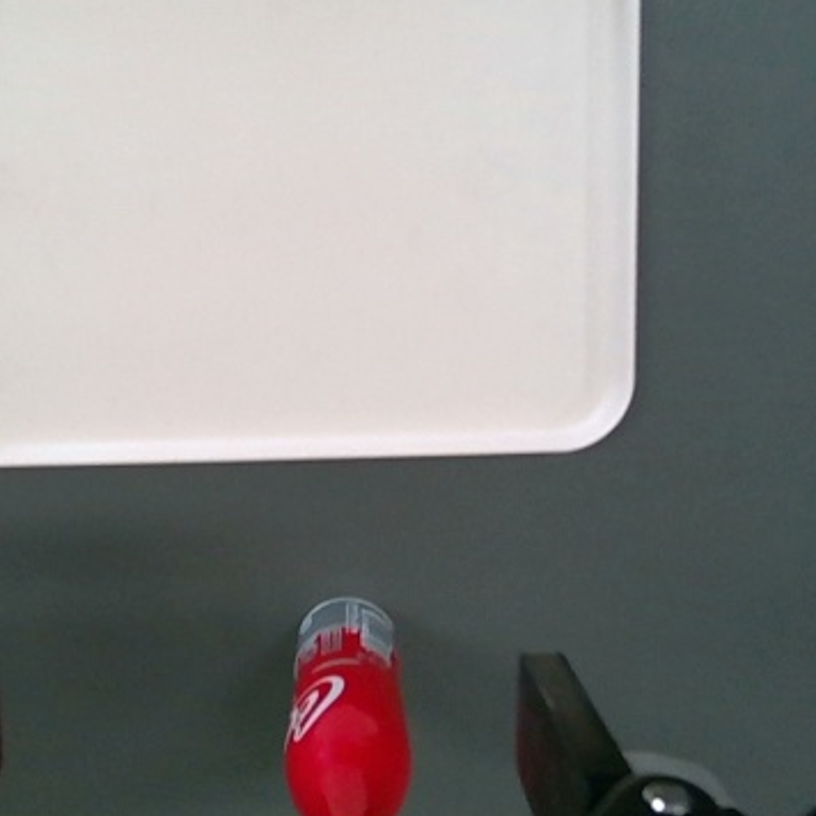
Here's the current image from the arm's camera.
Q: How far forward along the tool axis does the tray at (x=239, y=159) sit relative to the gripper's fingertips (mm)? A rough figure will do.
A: 289
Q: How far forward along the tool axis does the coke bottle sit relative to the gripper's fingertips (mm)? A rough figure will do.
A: 174
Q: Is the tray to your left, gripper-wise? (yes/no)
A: yes
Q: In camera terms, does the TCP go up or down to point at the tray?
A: up
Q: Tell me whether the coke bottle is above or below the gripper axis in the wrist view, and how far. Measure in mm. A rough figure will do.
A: 117 down
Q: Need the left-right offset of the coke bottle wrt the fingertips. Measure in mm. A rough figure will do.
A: 25 to the right
